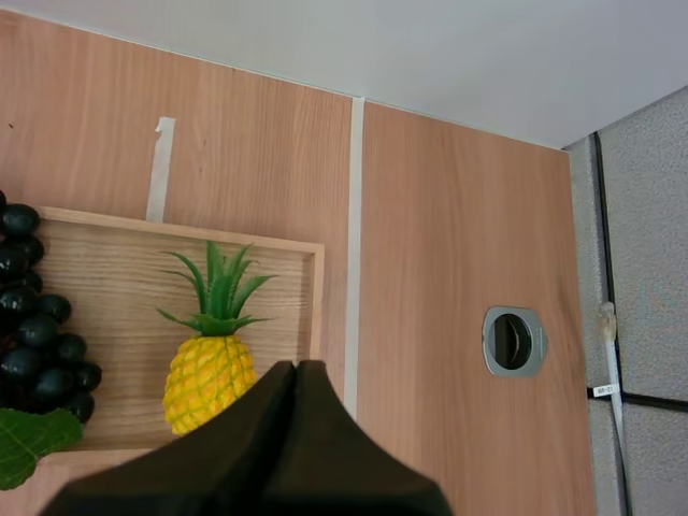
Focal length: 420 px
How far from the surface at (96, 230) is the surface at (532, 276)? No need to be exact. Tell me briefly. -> That's roughly 16 inches.
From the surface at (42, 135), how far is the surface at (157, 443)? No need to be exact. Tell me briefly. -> About 9 inches, straight-line.
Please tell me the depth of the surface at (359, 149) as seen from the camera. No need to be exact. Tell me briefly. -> Its depth is about 16 inches.
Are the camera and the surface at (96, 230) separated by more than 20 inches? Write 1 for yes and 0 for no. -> 0
